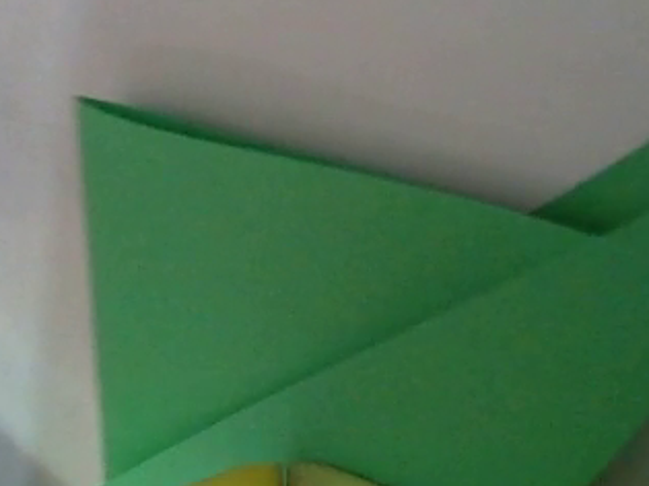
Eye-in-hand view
the spot at (483, 449) depth value	8.0 centimeters.
direct distance the spot at (145, 95)–the spot at (532, 223)	6.2 centimeters.
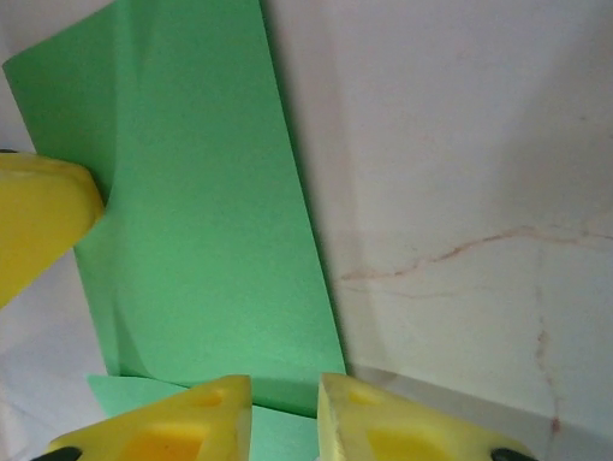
the spot at (587, 137) depth value	6.5 centimeters.
direct distance the spot at (238, 401)–the spot at (177, 176)	5.6 centimeters.
